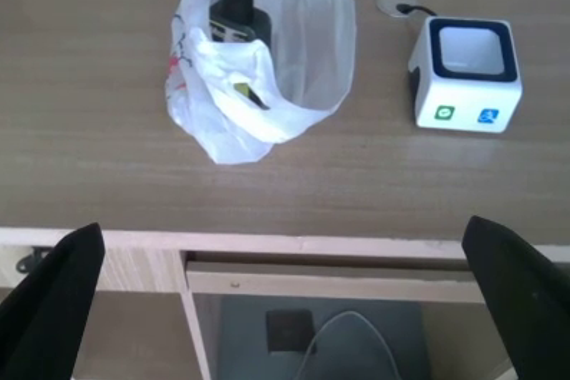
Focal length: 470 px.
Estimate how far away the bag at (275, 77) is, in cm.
50.3
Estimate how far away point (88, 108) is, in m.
0.53
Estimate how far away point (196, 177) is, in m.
0.47
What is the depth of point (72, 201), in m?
0.45
